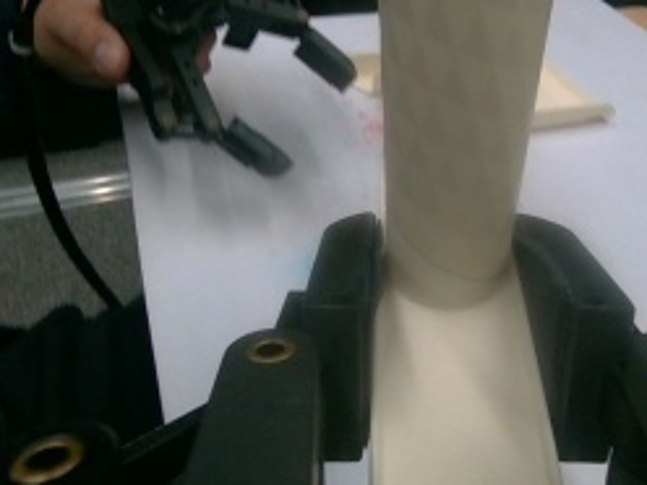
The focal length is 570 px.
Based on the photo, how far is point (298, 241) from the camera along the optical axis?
1.053 ft

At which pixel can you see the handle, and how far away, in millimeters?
(465,102), 74 millimeters

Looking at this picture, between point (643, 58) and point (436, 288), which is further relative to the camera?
point (643, 58)

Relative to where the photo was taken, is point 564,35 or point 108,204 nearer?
point 564,35

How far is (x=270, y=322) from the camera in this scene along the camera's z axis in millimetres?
282

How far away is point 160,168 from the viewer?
36.8 centimetres

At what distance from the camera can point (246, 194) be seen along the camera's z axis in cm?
35.0

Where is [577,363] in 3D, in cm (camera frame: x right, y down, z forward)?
(3.6, 1.7, 7.6)

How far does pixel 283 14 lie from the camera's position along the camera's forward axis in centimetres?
34.7

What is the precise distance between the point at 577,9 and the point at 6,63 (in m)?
0.51

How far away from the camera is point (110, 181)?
1.41 meters

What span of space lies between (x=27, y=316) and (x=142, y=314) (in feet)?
2.97

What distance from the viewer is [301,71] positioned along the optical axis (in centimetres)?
45.5

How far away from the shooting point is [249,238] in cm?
32.4

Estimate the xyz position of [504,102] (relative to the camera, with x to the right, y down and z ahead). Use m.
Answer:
(0.025, -0.019, 0.074)

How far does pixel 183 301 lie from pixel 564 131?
0.958 feet

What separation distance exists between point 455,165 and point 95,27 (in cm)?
28.4

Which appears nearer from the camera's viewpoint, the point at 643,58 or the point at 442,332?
the point at 442,332
